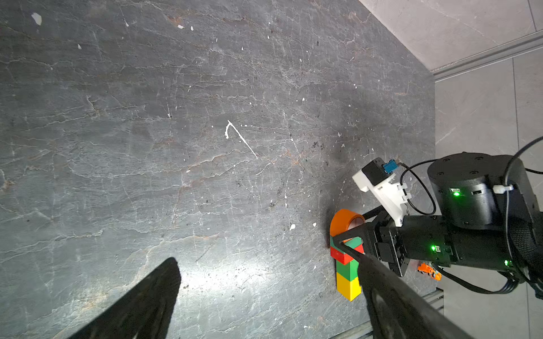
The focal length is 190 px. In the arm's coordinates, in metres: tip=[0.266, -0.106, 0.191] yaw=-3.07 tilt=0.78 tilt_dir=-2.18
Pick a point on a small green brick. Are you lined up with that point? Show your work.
Small green brick: at (348, 270)
Spot straight below the gripper: (198, 218)
Gap right in the picture: about 0.258 m
Gap up in the picture: about -0.106 m
Picture right, in the arm's axes = (cos(yaw), sin(yaw)) = (cos(-3.07), sin(-3.07)) = (-0.997, -0.072)
Picture up, in the arm's axes = (-sin(yaw), cos(yaw)) = (0.072, -0.997)
Move = gap right * picture right + gap up * picture up = 0.258 * (-0.997, -0.072) + (-0.106) * (0.072, -0.997) = (-0.265, 0.087) m
Goal = tip + move = (0.266, -0.106) + (-0.265, 0.087) = (0.001, -0.019) m
Length of the move = sqrt((-0.265)^2 + 0.087^2) = 0.279 m
Lined up (within 0.02 m)? 0.279 >= 0.02, so no
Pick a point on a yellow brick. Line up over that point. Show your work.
Yellow brick: at (349, 288)
Spot straight below the gripper: (198, 218)
Gap right in the picture: about 0.265 m
Gap up in the picture: about -0.138 m
Picture right, in the arm's axes = (cos(yaw), sin(yaw)) = (cos(-3.07), sin(-3.07)) = (-0.997, -0.072)
Picture up, in the arm's axes = (-sin(yaw), cos(yaw)) = (0.072, -0.997)
Move = gap right * picture right + gap up * picture up = 0.265 * (-0.997, -0.072) + (-0.138) * (0.072, -0.997) = (-0.274, 0.119) m
Goal = tip + move = (0.266, -0.106) + (-0.274, 0.119) = (-0.008, 0.013) m
Length of the move = sqrt((-0.274)^2 + 0.119^2) = 0.299 m
Lined up to begin with (within 0.02 m)? 0.299 >= 0.02, so no
